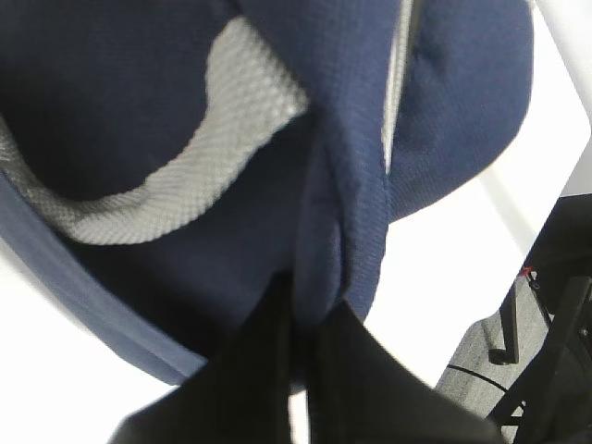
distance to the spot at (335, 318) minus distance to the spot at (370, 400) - 2.9 centimeters.
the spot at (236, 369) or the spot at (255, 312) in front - The spot at (236, 369).
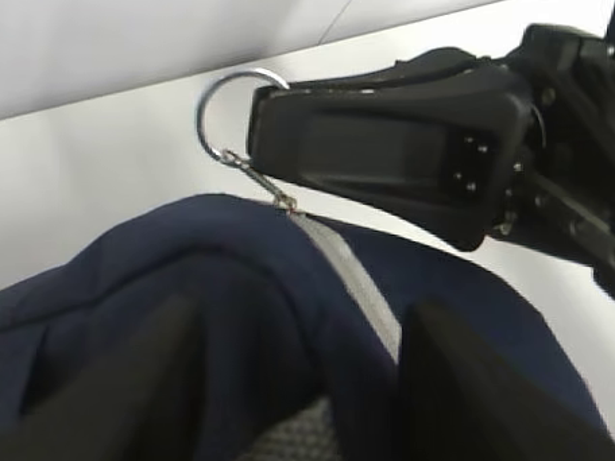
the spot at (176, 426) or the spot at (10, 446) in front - The spot at (10, 446).
